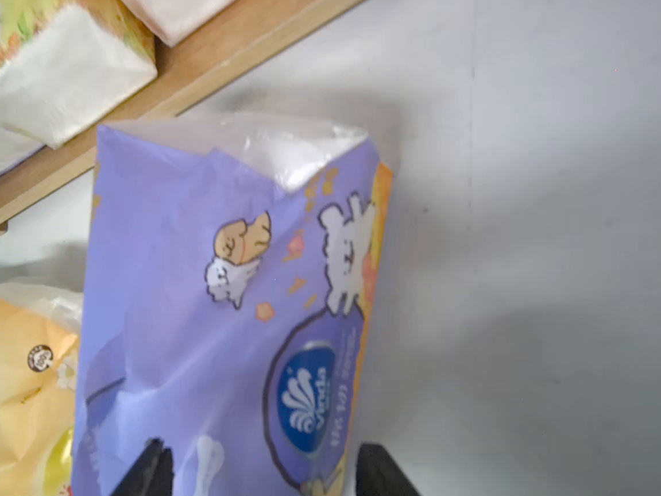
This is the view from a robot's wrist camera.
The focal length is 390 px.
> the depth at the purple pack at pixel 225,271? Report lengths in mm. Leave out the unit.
101
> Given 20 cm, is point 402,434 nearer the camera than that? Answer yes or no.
yes
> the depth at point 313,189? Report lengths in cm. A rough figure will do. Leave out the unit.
11
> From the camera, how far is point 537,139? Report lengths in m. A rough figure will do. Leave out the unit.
0.13
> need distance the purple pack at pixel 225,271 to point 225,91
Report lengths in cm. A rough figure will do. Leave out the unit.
11
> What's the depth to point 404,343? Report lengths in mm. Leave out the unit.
135
